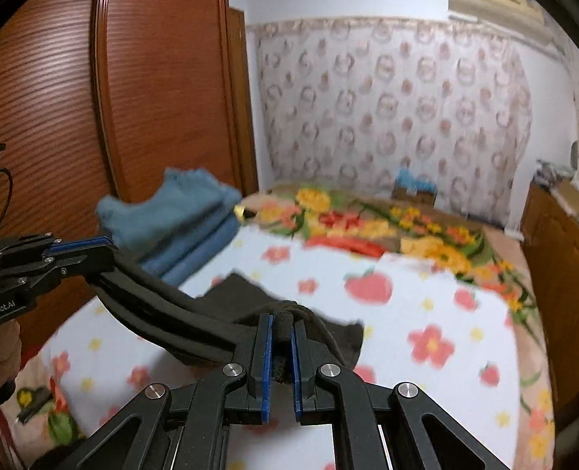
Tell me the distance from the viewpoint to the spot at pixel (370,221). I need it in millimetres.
1223
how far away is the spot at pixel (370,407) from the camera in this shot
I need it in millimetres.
61
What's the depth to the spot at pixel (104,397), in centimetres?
25.2
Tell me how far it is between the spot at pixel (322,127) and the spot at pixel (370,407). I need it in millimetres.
2248
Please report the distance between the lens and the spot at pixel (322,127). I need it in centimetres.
208.4
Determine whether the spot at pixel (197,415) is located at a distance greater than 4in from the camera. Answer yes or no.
no
